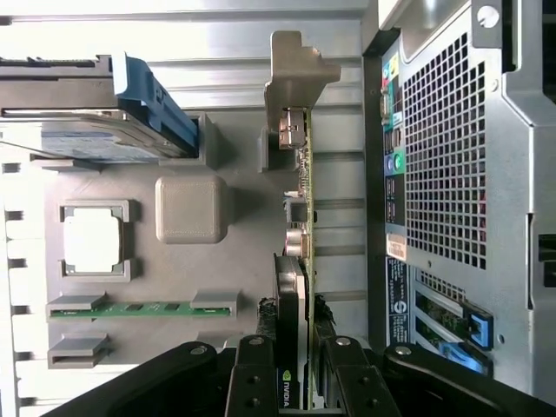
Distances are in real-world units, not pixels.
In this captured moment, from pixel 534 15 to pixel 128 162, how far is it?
0.871 feet

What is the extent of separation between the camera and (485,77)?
5.80 inches

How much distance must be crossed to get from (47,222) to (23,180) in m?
0.043

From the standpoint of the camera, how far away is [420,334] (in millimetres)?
261

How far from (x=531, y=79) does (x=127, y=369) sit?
1.091 ft

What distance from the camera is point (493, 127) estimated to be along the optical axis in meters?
0.143

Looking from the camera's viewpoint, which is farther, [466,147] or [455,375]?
[466,147]

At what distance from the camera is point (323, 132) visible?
0.949ft

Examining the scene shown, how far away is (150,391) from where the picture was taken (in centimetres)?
8.3

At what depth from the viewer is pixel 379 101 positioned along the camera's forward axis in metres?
0.271

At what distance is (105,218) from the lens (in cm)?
26.5

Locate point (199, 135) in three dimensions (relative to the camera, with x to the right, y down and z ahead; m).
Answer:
(-0.056, -0.055, 0.245)

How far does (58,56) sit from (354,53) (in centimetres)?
24.7

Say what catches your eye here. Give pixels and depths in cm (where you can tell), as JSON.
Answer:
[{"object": "tray", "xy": [235, 252], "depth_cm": 28.6}, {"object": "gpu", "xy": [300, 174]}]

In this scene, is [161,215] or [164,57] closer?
[161,215]

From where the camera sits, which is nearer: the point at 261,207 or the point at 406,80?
the point at 406,80

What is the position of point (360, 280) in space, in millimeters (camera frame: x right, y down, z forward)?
(72, 58, 293)

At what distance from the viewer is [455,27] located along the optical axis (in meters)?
0.171
